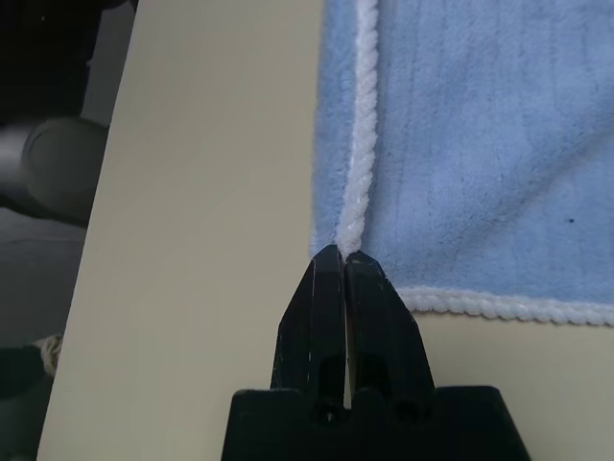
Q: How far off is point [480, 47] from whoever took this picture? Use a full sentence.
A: The z-distance from the camera to point [480, 47] is 6.2 in.
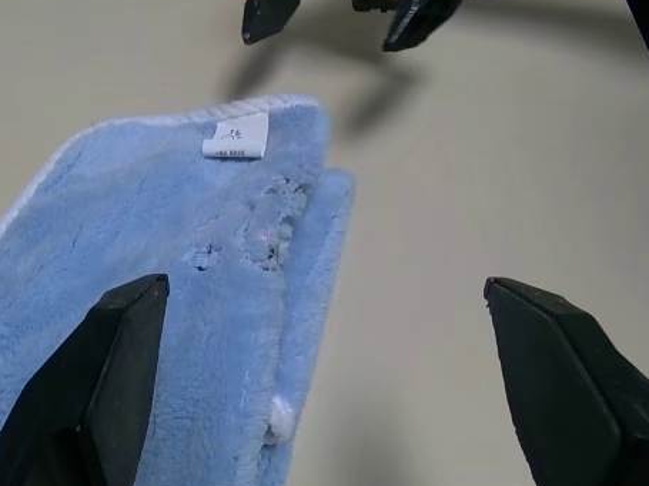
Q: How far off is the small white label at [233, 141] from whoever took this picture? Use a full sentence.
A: The z-distance from the camera to the small white label at [233, 141] is 10.2 in.
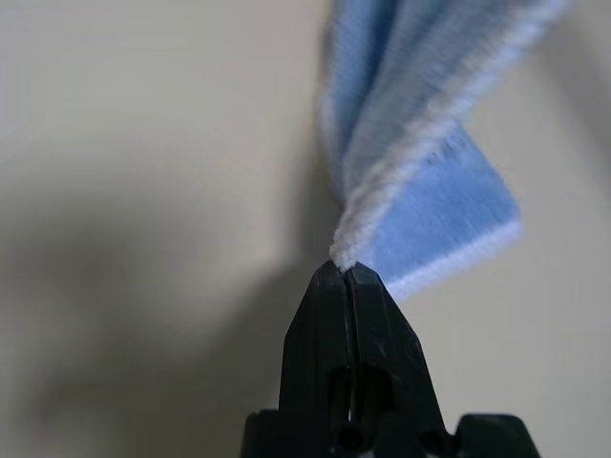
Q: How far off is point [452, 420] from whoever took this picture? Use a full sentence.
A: The z-distance from the camera to point [452, 420] is 6.4 in.
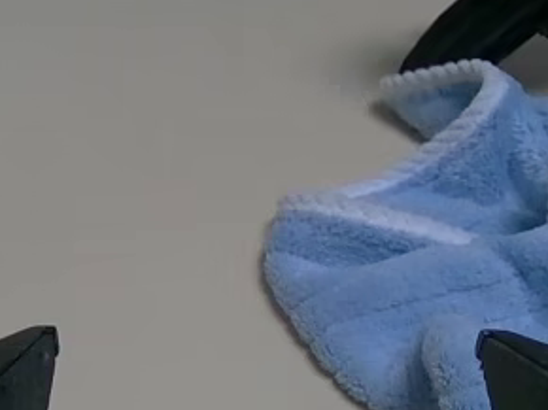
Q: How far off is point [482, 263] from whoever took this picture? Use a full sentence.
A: The z-distance from the camera to point [482, 263] is 9.2 in.
